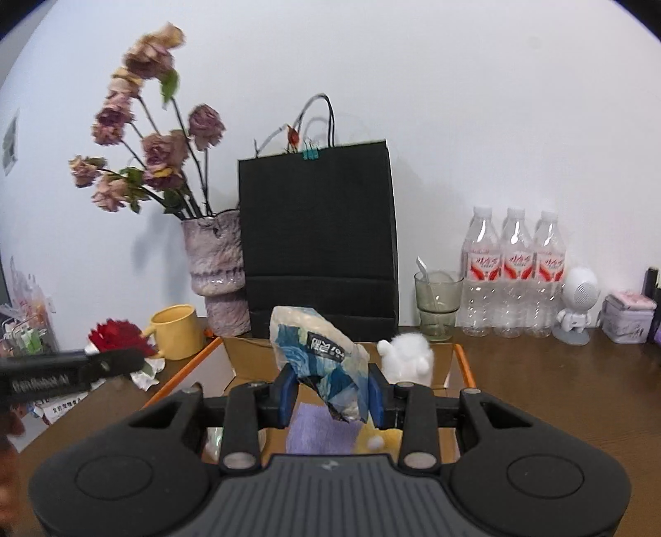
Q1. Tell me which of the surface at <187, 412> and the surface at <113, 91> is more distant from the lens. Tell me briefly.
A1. The surface at <113, 91> is further.

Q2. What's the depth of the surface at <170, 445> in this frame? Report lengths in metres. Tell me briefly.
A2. It's about 0.056 m away.

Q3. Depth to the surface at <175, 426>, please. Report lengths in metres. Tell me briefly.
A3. Its depth is about 0.066 m.

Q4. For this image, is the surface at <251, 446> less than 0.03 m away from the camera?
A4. No

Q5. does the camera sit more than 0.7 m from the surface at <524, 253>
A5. No

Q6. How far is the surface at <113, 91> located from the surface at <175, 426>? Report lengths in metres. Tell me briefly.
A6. Estimated: 0.573 m.

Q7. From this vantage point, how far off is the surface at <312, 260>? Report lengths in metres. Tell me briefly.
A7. It's about 0.484 m away.

